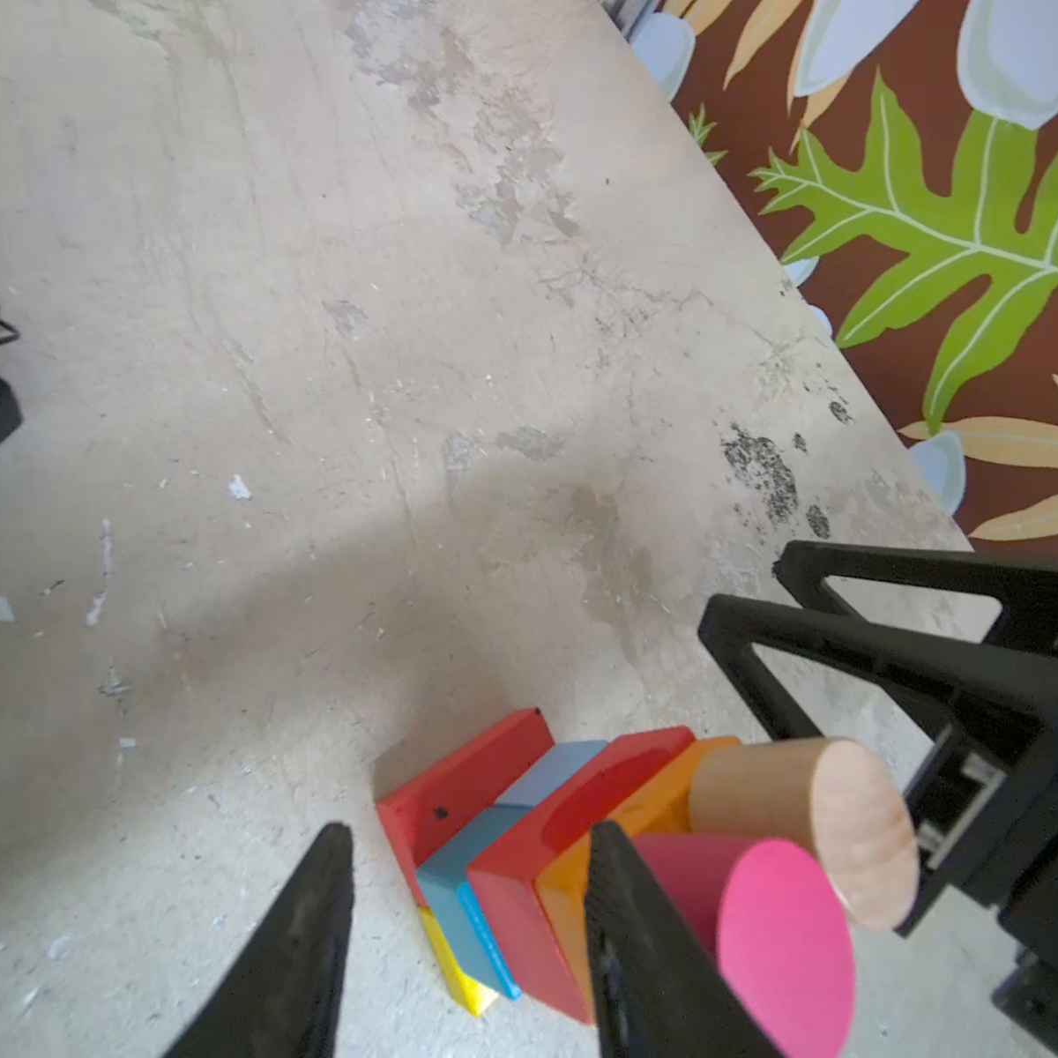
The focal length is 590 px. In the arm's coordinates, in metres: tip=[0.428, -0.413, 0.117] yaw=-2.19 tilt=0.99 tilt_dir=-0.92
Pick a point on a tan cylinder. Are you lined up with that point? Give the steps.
Tan cylinder: pixel (812, 791)
Where the gripper would land if it went straight down: (324, 855)
Offset right in the image ≈ 0.058 m
Offset up in the image ≈ 0.010 m
Image right, in the arm's axes = (cos(yaw), sin(yaw)) = (cos(-2.19), sin(-2.19)) = (-0.580, -0.814)
Image up, in the arm's axes = (-sin(yaw), cos(yaw)) = (0.814, -0.580)
Move = offset right × image right + offset up × image up = 0.058 × (-0.580, -0.814) + 0.010 × (0.814, -0.580) = (-0.025, -0.053) m
Target = tip + move = (0.428, -0.413) + (-0.025, -0.053) = (0.403, -0.466) m
Length of the move = √((-0.025)² + (-0.053)²) = 0.059 m
Lined up (within 0.02 m)? 0.059 ≥ 0.02, so no
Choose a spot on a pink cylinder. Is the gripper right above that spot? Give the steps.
Pink cylinder: pixel (753, 894)
Where the gripper would land if it went straight down: (324, 855)
Offset right in the image ≈ 0.037 m
Offset up in the image ≈ -0.003 m
Image right, in the arm's axes = (cos(yaw), sin(yaw)) = (cos(-2.19), sin(-2.19)) = (-0.580, -0.814)
Image up, in the arm's axes = (-sin(yaw), cos(yaw)) = (0.814, -0.580)
Move = offset right × image right + offset up × image up = 0.037 × (-0.580, -0.814) + (-0.003) × (0.814, -0.580) = (-0.024, -0.028) m
Target = tip + move = (0.428, -0.413) + (-0.024, -0.028) = (0.404, -0.441) m
Length of the move = √((-0.024)² + (-0.028)²) = 0.037 m
Lined up (within 0.02 m)? 0.037 ≥ 0.02, so no
